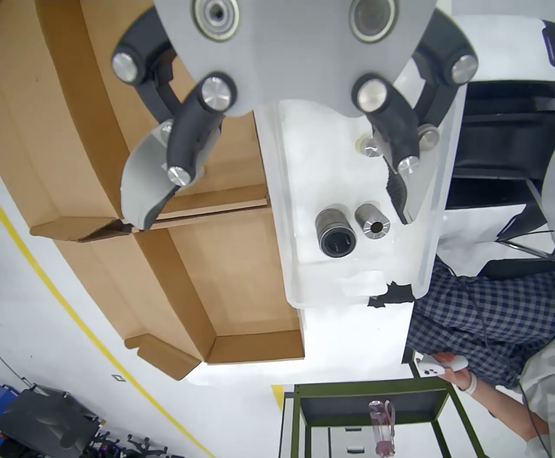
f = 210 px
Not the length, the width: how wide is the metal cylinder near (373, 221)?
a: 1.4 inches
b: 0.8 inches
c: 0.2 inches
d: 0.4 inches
a: 1.4 inches
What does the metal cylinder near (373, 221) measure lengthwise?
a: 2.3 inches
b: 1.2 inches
a: 2.3 inches
